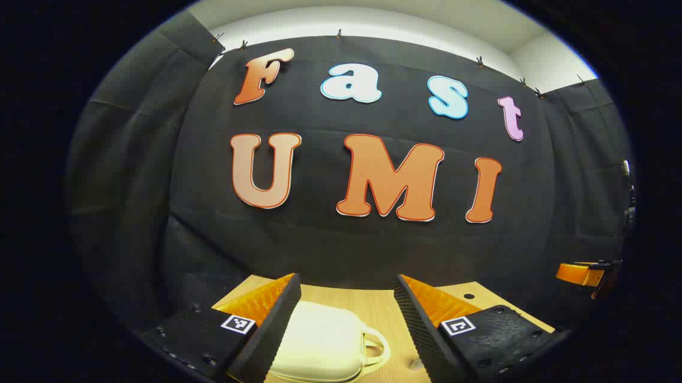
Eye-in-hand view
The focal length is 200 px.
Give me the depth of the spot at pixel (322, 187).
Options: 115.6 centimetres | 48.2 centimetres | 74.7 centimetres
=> 74.7 centimetres
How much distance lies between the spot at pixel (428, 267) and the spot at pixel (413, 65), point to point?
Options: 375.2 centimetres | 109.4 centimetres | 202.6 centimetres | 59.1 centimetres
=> 109.4 centimetres
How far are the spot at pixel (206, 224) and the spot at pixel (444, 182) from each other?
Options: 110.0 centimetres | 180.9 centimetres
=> 110.0 centimetres
